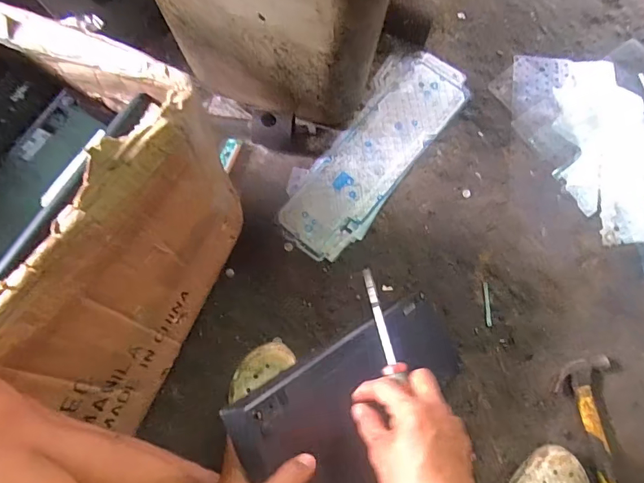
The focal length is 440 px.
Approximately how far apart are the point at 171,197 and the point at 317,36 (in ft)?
0.984

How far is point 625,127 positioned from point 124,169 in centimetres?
85.6

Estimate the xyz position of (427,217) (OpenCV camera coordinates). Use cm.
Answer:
(18.5, -4.2, 75.4)

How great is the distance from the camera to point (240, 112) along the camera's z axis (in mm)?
798

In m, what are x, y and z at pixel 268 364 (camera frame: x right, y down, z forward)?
(-0.075, 0.175, 0.634)

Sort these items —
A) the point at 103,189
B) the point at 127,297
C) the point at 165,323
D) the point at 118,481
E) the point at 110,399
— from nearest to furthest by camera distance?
1. the point at 118,481
2. the point at 103,189
3. the point at 127,297
4. the point at 110,399
5. the point at 165,323

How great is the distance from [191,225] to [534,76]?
707 mm

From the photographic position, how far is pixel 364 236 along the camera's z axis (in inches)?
29.18

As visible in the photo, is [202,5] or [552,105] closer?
[202,5]

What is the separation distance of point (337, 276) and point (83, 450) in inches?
18.13

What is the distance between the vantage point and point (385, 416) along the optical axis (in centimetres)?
38.4

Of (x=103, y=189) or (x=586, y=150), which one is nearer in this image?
(x=103, y=189)

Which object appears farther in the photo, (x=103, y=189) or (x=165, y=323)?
(x=165, y=323)

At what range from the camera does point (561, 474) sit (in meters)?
0.588

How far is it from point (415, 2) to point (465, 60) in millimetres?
144

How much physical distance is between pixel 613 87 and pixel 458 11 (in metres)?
0.338

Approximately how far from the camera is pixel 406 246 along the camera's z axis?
74.0 centimetres

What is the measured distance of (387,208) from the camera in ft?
2.480

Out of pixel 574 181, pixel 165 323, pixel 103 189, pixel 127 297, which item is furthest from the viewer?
pixel 574 181

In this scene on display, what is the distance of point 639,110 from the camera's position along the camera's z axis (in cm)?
79.4

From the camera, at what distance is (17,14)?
0.435 m

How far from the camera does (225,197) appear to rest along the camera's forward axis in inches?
21.56

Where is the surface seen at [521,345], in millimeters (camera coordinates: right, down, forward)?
(326, 169, 693)
